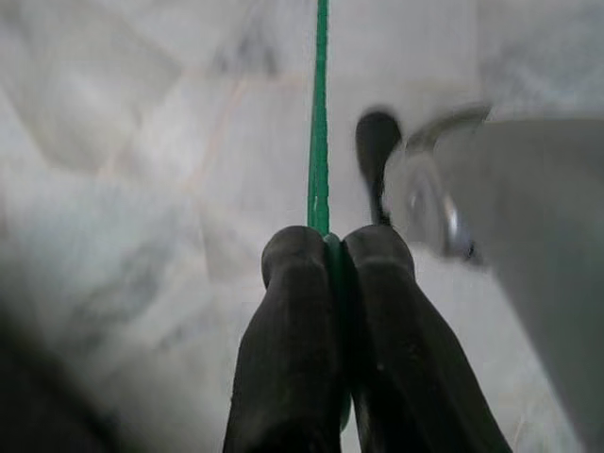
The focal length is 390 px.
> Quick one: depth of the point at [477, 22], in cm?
Somewhere near 55.2 cm.
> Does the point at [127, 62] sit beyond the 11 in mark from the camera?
Yes.
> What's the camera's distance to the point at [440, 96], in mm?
It's 575 mm away.
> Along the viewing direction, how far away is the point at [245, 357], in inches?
Its depth is about 2.5 in.
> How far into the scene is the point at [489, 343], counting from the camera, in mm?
648 mm, roughly.
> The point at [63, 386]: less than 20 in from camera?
No.
